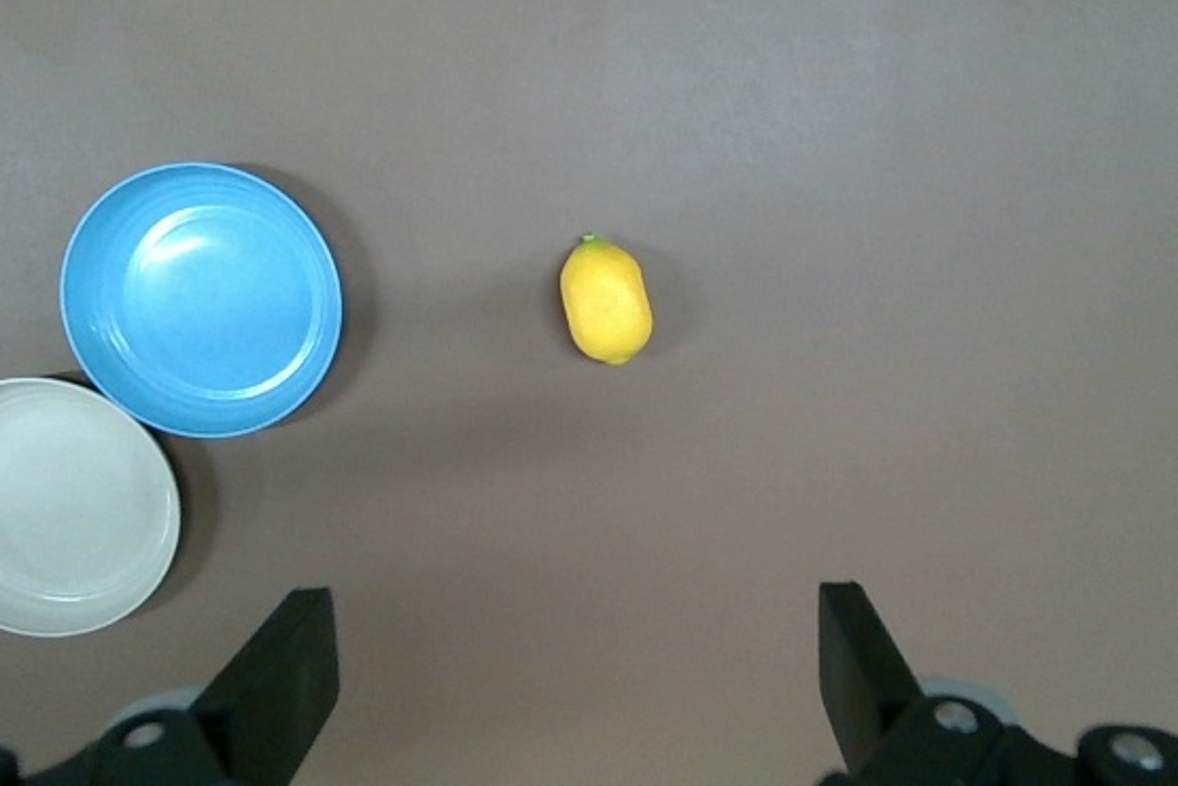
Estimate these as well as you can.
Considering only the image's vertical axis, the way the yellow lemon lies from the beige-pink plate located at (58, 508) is up.
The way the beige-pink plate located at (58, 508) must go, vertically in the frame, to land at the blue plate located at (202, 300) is up.
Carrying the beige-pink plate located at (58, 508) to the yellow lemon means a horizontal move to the right in the frame.
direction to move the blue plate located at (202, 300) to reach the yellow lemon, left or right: right
